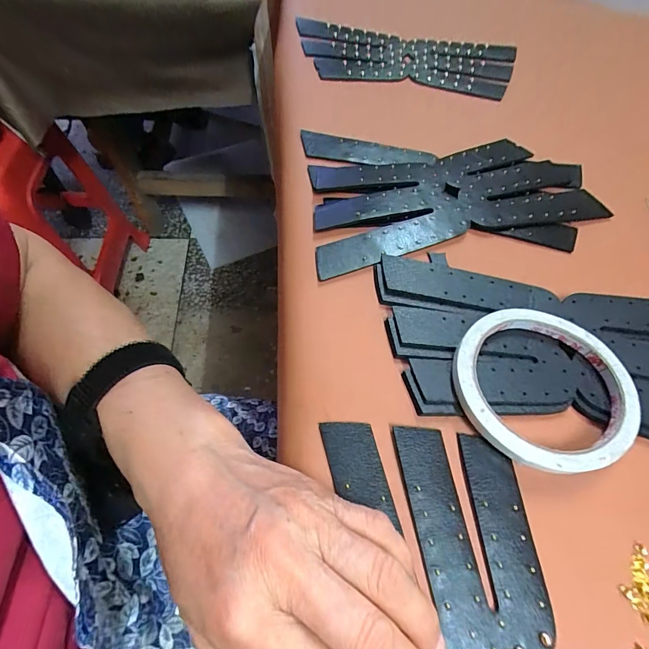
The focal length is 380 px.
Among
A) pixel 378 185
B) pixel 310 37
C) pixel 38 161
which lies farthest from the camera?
pixel 38 161

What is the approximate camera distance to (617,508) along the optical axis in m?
0.19

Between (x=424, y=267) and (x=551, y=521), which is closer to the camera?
(x=551, y=521)

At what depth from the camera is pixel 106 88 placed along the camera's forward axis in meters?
0.73

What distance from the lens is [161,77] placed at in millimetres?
690

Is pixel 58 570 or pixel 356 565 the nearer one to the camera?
pixel 356 565

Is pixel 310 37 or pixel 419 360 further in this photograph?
pixel 310 37

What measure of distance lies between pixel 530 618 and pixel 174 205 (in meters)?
1.48

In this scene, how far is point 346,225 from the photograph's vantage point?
273 mm

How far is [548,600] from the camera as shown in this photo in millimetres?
171

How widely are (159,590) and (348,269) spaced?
0.24 metres

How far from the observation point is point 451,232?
26.9cm

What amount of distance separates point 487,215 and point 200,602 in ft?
0.93

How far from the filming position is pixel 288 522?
146mm

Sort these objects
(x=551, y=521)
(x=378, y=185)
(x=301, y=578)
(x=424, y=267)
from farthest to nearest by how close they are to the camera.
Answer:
(x=378, y=185) > (x=424, y=267) > (x=551, y=521) > (x=301, y=578)

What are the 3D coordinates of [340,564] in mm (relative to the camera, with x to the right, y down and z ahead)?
(6, 92, 144)

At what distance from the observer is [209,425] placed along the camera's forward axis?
0.640 ft

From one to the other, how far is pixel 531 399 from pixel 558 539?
2.70 inches

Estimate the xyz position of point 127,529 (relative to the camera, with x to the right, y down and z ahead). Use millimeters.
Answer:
(-125, 131, 239)

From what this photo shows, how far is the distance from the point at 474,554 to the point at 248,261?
49.44 inches

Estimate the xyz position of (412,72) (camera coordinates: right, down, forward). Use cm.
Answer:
(8.9, -25.5, 38.5)

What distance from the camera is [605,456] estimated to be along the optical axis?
0.19 metres

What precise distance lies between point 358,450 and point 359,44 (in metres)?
0.41
